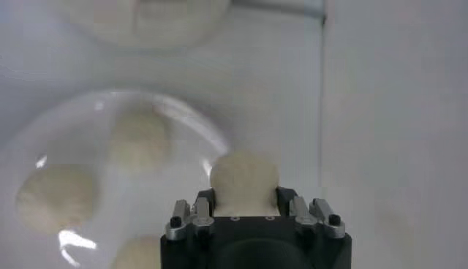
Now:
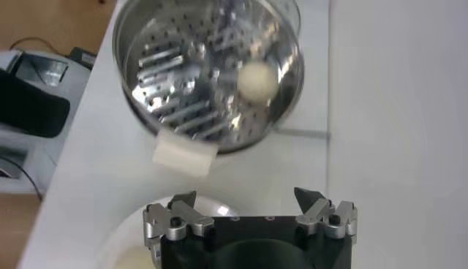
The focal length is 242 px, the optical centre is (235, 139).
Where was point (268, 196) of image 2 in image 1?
[245, 96]
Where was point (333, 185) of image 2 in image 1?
[328, 81]
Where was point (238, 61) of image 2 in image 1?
out of view
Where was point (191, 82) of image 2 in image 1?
out of view
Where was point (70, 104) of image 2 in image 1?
out of view
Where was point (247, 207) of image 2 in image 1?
[218, 110]
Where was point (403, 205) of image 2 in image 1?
[442, 75]
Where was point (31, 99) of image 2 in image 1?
out of view
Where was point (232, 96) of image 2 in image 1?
out of view
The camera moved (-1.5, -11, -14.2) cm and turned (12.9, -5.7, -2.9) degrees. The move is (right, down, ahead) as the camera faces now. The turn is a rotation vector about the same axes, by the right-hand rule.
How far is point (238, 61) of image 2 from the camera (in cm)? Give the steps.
Same point in image 1: out of view, so can't triangulate
Depth ≈ 45.6 cm
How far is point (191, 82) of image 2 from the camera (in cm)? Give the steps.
Same point in image 1: out of view, so can't triangulate
Depth ≈ 42.2 cm
